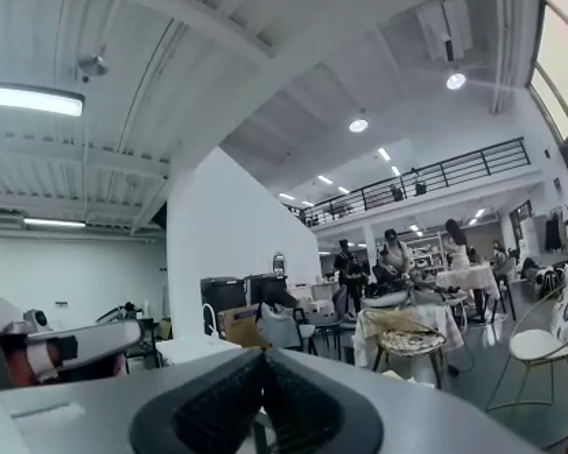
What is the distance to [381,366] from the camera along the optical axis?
164.5cm

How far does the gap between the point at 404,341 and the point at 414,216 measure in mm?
5806

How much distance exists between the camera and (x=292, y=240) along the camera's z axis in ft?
15.928

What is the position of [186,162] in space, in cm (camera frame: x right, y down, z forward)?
(-108.7, -74.4, 214.6)

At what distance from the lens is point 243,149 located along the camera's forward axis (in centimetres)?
737.8

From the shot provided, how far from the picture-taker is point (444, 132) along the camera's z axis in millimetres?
5320

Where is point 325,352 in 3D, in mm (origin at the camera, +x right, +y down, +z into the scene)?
(537, 1529, 2247)

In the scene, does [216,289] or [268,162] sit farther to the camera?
[268,162]

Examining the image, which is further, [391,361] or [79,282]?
[79,282]

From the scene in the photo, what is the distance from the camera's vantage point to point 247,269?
3409 mm

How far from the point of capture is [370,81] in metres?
5.003

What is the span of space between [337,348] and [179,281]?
1874mm

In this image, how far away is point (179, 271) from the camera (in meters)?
1.913

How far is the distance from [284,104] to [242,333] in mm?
6157

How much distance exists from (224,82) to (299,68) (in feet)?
2.054

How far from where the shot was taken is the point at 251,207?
3949mm

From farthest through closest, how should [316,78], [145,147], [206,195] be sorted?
[316,78], [206,195], [145,147]

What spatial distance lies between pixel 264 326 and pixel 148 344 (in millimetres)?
2076

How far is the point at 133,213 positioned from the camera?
340.6 centimetres

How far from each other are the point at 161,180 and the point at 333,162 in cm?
637.4

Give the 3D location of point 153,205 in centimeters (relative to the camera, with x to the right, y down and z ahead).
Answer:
(-213.7, -39.8, 302.2)

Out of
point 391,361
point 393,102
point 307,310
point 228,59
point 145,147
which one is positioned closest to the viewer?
point 228,59

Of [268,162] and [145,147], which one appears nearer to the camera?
[145,147]
